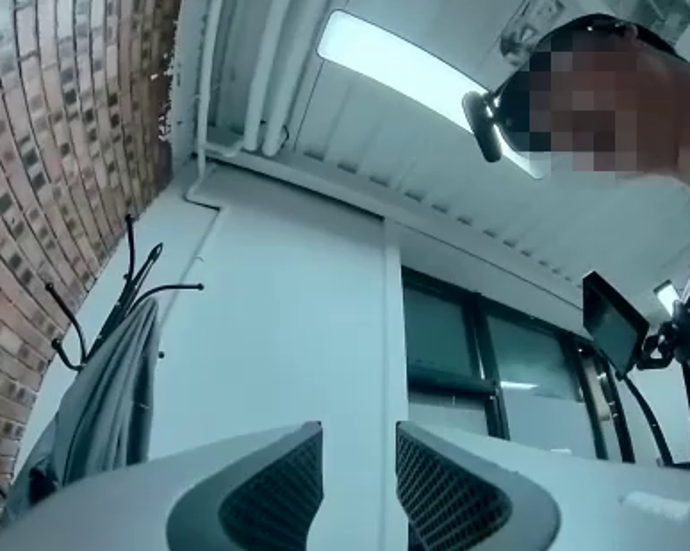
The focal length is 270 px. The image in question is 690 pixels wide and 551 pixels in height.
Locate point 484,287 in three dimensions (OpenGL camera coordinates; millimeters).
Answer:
(1215, -97, -2187)

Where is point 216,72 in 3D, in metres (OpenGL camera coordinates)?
(-0.725, 1.156, -1.267)

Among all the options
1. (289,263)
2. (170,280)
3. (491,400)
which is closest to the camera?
(170,280)

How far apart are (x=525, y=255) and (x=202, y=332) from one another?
2.485 metres

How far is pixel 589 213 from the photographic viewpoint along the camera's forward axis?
1679mm

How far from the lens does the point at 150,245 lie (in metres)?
1.074

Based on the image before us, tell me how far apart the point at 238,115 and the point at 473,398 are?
2361mm

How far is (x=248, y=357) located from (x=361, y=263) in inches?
30.98

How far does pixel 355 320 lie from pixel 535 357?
6.878 feet

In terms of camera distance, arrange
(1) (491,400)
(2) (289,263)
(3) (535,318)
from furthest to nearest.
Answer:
(3) (535,318)
(1) (491,400)
(2) (289,263)

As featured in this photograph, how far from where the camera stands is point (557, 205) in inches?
66.92

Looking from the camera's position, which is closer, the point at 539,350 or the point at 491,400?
the point at 491,400

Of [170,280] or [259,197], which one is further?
[259,197]

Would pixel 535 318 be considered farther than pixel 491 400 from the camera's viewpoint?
Yes

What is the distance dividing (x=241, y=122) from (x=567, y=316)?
3.485 meters

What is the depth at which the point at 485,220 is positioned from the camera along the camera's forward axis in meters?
1.915

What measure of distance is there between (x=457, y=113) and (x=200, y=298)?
130.3 cm

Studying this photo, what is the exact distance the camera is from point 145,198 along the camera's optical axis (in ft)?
3.652

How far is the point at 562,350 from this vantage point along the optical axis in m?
2.481

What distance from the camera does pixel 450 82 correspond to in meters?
0.908

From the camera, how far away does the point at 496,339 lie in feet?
6.826

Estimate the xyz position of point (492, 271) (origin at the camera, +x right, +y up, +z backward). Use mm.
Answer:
(1210, 43, -2034)

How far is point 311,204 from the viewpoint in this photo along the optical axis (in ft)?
5.354
